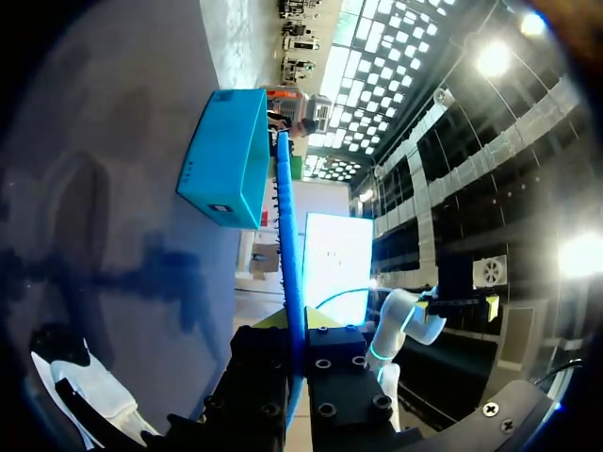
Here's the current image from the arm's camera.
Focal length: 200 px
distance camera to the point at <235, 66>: 210.2 centimeters
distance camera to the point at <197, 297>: 47.9 centimeters
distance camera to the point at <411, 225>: 598.4 centimeters
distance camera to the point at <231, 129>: 37.4 centimeters
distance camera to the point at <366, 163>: 796.8 centimeters
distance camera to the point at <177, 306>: 36.2 centimeters
